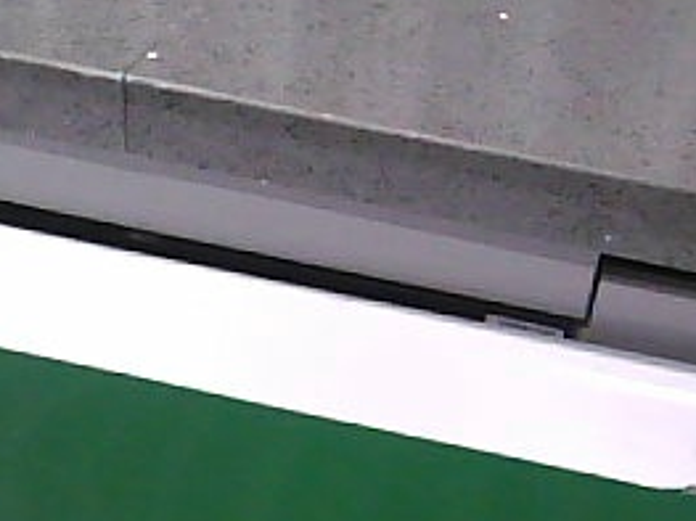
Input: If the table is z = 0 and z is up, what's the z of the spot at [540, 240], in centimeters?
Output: around 5.5 centimetres
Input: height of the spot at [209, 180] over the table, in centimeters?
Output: around 4.8 centimetres
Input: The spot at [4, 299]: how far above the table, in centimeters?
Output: around 0.0 centimetres
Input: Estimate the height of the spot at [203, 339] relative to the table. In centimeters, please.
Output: around 0.0 centimetres
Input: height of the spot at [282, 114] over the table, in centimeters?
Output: around 9.2 centimetres
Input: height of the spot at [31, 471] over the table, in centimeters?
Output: around 7.1 centimetres
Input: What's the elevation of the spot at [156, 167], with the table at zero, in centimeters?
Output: around 5.0 centimetres
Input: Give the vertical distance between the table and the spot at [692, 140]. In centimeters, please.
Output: around 9.1 centimetres
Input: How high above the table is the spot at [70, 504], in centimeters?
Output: around 7.0 centimetres
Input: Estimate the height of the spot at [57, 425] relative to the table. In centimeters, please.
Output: around 7.0 centimetres
